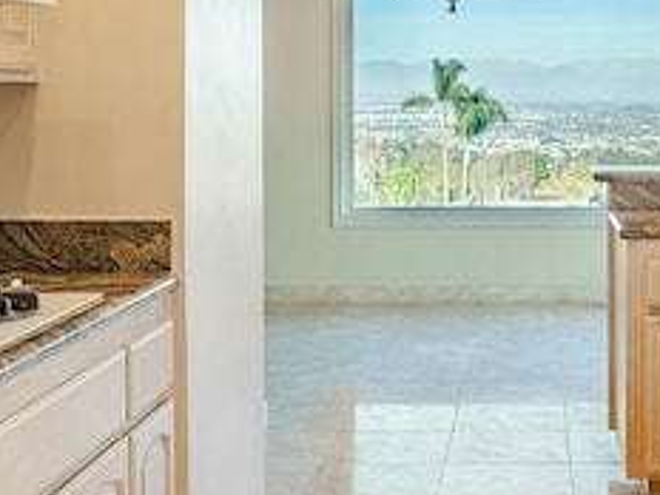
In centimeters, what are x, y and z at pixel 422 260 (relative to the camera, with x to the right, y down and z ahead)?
(63, 8, 780)

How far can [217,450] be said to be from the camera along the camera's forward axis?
10.3ft

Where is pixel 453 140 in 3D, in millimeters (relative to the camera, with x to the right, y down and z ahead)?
(837, -720, 7778)

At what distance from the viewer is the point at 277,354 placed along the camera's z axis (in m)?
6.47

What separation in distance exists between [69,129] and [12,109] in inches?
5.7

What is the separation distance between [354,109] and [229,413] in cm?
477

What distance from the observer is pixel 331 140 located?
7.74 m

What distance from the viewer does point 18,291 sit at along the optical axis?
2.46 meters

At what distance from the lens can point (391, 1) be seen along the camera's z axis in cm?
769

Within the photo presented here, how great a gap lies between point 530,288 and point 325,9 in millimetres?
2298

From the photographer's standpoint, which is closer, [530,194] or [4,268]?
[4,268]

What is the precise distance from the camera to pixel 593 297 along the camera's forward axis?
7598mm

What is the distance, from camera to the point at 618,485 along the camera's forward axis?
13.3ft

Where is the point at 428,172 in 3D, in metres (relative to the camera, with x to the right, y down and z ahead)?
(0.67, -0.51, 7.84)

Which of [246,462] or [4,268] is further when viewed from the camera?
[246,462]

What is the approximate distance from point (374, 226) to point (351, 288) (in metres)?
0.44

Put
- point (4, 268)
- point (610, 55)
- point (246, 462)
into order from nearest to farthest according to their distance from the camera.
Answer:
point (4, 268) → point (246, 462) → point (610, 55)

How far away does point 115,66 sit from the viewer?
2.78 meters

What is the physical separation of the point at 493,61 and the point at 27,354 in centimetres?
600

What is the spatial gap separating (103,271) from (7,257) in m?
0.24

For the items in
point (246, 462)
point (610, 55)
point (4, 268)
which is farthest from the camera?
point (610, 55)

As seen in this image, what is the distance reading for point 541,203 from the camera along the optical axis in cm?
772

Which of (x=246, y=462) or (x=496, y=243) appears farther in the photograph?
(x=496, y=243)
